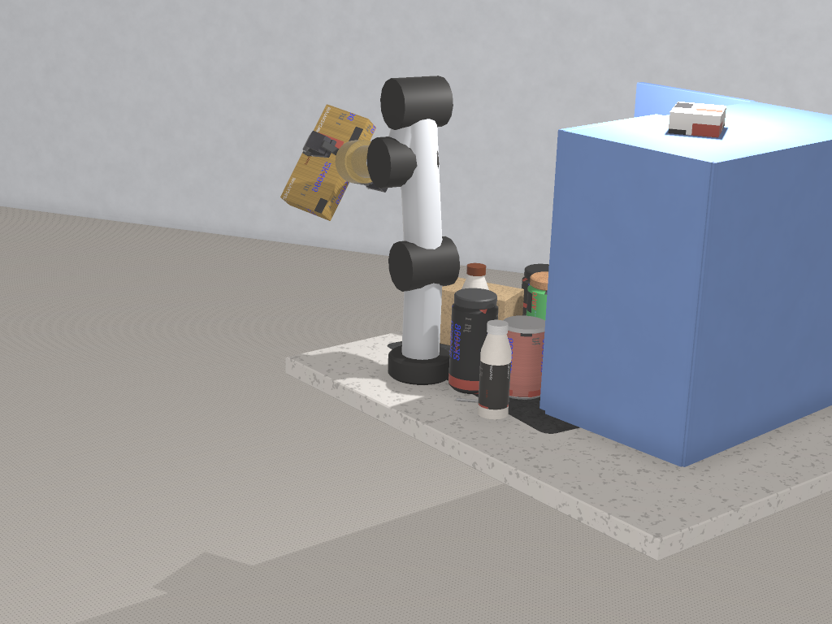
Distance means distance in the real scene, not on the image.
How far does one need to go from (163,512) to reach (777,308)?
164.8cm

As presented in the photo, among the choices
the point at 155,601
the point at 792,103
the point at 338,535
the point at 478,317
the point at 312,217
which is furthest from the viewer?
the point at 312,217

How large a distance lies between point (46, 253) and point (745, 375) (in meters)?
3.572

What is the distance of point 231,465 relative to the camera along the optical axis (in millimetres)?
3478

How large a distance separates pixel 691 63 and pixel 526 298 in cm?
248.3

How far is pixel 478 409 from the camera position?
2131mm

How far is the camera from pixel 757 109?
7.372 feet

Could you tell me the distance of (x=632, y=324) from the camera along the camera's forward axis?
78.47 inches

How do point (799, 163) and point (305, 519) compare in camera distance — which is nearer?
point (799, 163)

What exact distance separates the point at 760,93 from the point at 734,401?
286.4cm

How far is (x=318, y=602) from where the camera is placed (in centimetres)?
287.5

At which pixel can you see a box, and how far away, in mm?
(320, 173), 2445 mm

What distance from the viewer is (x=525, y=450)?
6.605 feet

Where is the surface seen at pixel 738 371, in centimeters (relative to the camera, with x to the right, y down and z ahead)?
(44.1, 8.1, 201.3)

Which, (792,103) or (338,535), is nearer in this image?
(338,535)

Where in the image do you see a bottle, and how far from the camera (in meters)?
[495, 372], 2.094 meters

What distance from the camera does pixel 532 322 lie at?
2.196 m

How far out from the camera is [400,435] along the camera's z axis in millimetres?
3690

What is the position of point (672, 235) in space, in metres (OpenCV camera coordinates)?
(0.333, -0.100, 1.916)
